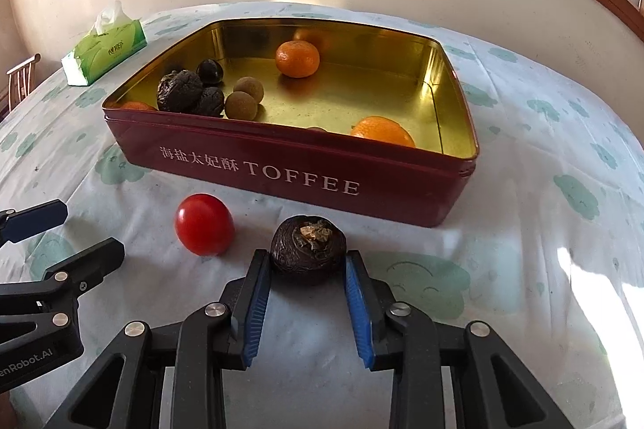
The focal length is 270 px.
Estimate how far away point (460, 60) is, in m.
0.296
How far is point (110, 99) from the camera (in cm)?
15.2
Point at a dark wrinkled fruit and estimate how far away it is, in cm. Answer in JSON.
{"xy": [308, 249], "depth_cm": 11.1}
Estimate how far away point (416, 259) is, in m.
0.129
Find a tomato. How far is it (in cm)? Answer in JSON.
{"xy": [203, 223], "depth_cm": 11.7}
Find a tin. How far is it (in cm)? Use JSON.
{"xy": [298, 175], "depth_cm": 13.7}
